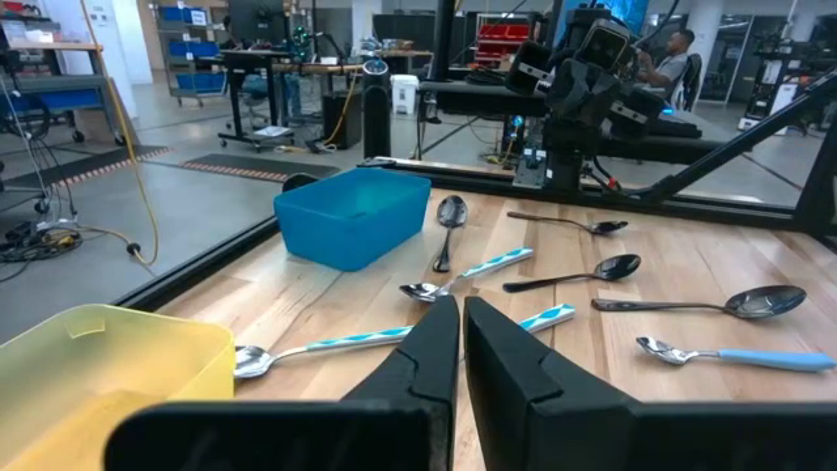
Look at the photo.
> Would a depth camera at this viewpoint give the teal-and-white handle @ <525, 253> a greater depth reading than the blue-handled spoon @ <254, 360>?
yes
> If the right side of the image is trimmed away right up to the gripper, is the blue-handled spoon @ <254, 360> removed?
no
> Would the blue-handled spoon @ <254, 360> survive a crop that discards the right half of the image?
yes
> From the wrist camera's view, which side of the teal-and-white handle @ <525, 253> faces toward the gripper: left or right?
left
> Relative to the teal-and-white handle @ <525, 253>, does the blue-handled spoon @ <254, 360> belong to the foreground or the background of the shot?
the foreground
> After turning the picture upside down, would the blue-handled spoon @ <254, 360> end up nearer the top edge than the teal-and-white handle @ <525, 253>?
yes
